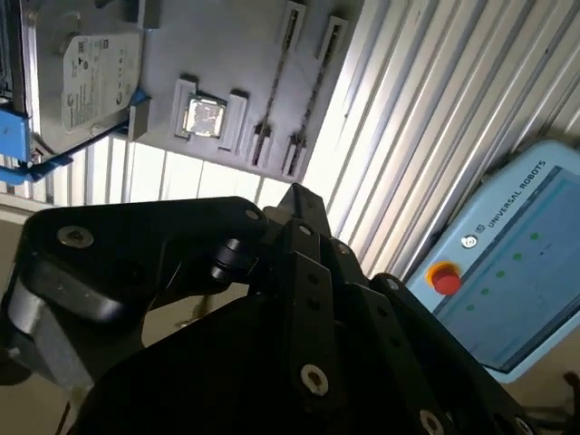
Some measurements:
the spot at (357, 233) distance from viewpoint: 41.5 centimetres
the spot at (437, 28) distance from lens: 31.4 centimetres
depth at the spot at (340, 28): 29.0 centimetres
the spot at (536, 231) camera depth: 38.1 centimetres
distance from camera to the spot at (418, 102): 34.5 centimetres
